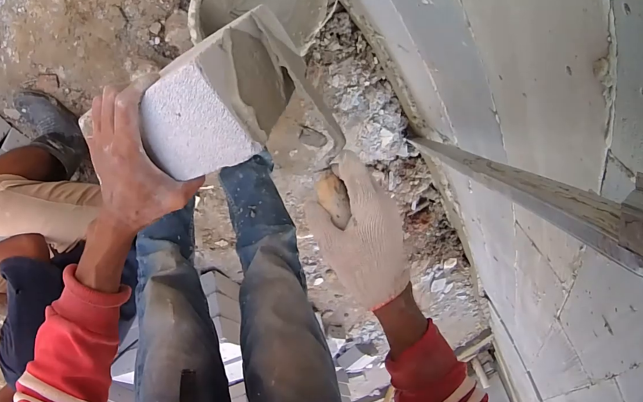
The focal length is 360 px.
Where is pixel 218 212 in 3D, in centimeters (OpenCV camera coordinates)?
(-33.7, 4.0, 114.5)

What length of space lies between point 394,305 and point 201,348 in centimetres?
34.6

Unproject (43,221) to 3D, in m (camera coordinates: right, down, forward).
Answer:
(-0.493, 0.054, 0.502)

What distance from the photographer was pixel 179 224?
67.8cm

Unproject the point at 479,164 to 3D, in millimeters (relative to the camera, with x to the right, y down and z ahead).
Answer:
(255, -48, 526)

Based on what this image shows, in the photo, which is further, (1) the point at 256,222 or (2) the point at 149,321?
(1) the point at 256,222

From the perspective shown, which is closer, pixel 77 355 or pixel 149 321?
pixel 77 355

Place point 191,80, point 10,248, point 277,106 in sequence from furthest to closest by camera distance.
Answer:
1. point 10,248
2. point 277,106
3. point 191,80

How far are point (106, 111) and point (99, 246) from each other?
13.6 cm

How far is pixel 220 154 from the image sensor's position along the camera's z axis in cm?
30.5

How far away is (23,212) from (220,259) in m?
0.851

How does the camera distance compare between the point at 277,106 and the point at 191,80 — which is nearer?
the point at 191,80

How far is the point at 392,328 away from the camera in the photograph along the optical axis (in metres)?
0.369

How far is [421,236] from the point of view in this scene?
63.93 inches

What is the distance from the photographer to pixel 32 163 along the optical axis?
502mm

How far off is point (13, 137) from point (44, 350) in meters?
0.791

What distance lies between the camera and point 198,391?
466mm

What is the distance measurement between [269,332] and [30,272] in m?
0.419

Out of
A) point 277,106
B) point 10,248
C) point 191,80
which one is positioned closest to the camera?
point 191,80

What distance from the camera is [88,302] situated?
0.283 m

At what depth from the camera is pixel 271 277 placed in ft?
1.951

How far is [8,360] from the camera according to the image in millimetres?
383

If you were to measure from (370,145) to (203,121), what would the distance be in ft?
2.821
